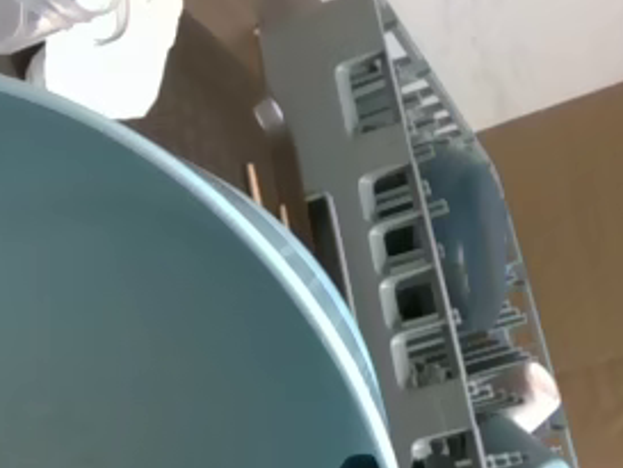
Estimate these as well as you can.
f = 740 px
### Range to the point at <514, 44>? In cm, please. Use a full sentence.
From where the picture was taken, the point at <514, 44> is about 98.0 centimeters away.

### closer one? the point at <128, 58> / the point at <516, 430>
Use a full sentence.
Of the point at <128, 58> and the point at <516, 430>, the one in front from the camera's view is the point at <128, 58>.

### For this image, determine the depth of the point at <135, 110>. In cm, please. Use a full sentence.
From where the picture was taken, the point at <135, 110> is about 38.3 centimeters away.

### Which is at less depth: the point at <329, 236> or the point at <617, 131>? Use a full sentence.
Comparing the point at <329, 236> with the point at <617, 131>, the nearer to the camera is the point at <329, 236>.

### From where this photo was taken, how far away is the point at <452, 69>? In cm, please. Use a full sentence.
The point at <452, 69> has a depth from the camera of 100.5 centimeters.

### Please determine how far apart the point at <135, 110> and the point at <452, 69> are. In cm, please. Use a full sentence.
The 3D distance between the point at <135, 110> and the point at <452, 69> comes to 70.3 centimeters.

